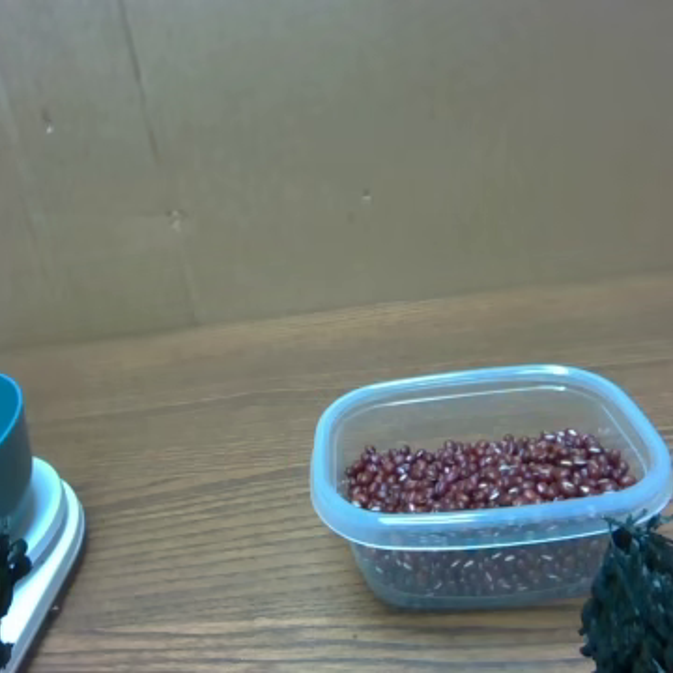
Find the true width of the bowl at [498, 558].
15.2 centimeters.

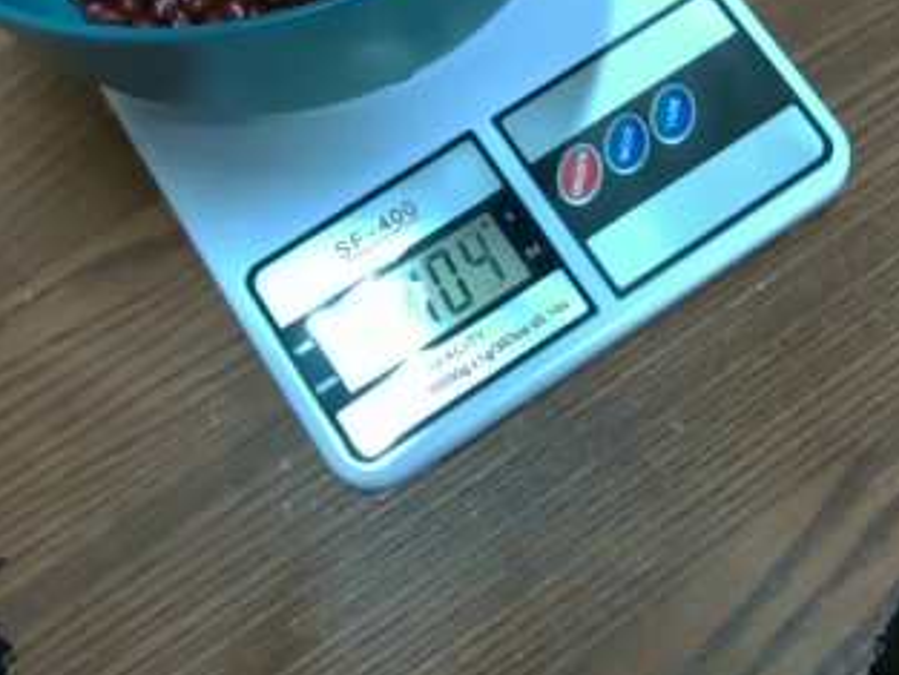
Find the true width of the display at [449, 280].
2.0 centimeters.

